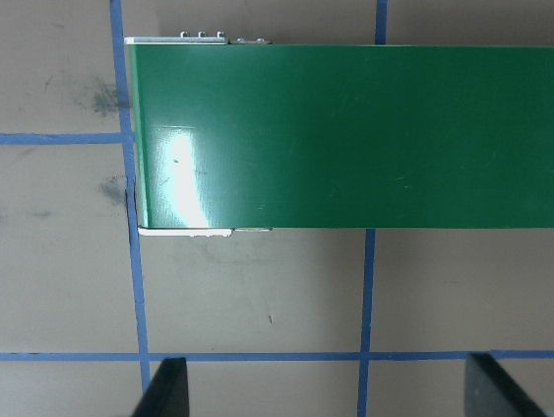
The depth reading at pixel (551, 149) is 14.7 in.
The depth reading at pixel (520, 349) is 19.5 in.
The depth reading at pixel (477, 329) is 19.3 in.
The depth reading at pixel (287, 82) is 14.3 in.
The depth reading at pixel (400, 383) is 20.0 in.
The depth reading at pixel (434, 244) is 18.3 in.
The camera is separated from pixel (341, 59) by 14.1 in.
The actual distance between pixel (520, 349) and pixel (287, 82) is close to 15.2 in.
